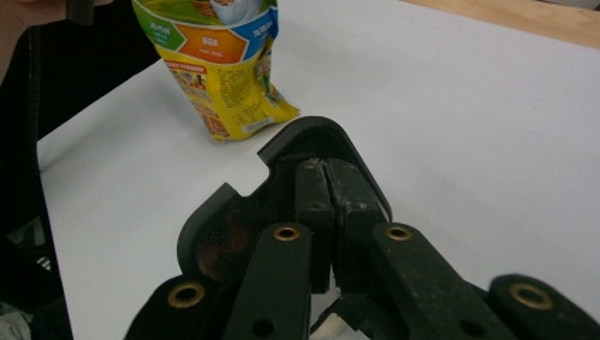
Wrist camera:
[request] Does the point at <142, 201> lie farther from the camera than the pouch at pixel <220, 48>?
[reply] yes
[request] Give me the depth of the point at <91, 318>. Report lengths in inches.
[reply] 10.5 inches
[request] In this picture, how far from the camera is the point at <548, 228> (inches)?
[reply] 8.0 inches
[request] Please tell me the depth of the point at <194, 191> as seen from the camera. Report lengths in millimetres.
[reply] 315 millimetres
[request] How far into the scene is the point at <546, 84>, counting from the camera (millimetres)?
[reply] 266 millimetres
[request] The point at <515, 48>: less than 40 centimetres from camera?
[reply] yes
